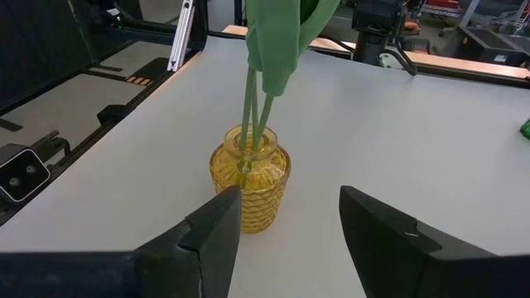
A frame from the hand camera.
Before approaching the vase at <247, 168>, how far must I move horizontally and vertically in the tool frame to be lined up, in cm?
Left by 2.6 centimetres, down by 3.5 centimetres.
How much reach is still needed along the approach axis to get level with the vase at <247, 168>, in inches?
About 4.1 inches.
